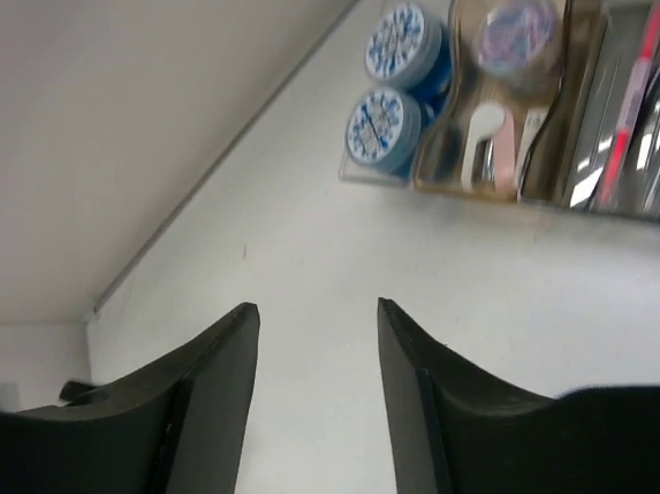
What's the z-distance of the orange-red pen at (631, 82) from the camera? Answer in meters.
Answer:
Roughly 0.299 meters from the viewpoint.
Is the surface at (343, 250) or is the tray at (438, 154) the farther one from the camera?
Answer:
I'd go with the surface at (343, 250).
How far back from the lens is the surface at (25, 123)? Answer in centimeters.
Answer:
Roughly 49.9 centimeters.
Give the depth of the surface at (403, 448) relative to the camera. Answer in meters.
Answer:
Roughly 0.099 meters.
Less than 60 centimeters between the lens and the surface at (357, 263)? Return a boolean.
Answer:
true
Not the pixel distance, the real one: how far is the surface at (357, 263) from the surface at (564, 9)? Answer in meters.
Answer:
Somewhere around 0.260 meters.
